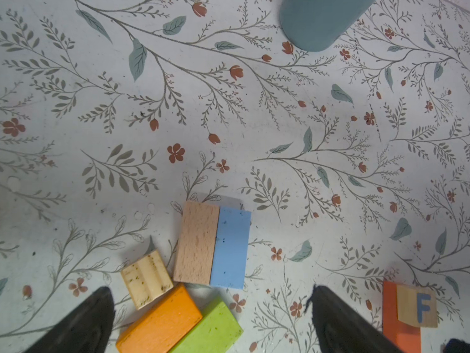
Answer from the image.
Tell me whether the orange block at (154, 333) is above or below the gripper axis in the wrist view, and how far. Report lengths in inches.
That's 3.0 inches down, gripper frame.

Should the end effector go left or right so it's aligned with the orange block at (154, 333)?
Hmm, left.

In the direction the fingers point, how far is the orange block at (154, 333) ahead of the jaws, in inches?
About 1.2 inches.

